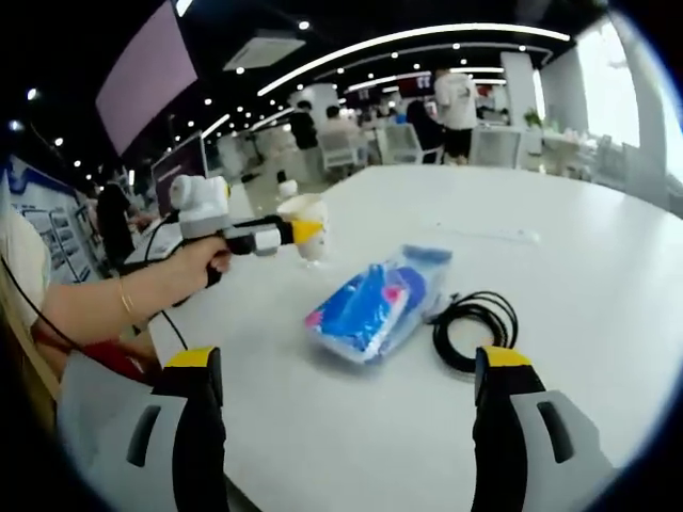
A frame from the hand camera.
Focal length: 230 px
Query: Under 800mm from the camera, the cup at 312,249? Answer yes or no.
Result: Yes
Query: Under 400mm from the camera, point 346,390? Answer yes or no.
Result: Yes
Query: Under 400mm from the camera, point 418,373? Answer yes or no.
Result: Yes
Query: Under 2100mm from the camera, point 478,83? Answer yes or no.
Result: No
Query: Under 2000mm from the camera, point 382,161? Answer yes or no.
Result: No
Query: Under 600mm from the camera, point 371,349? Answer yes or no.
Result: Yes
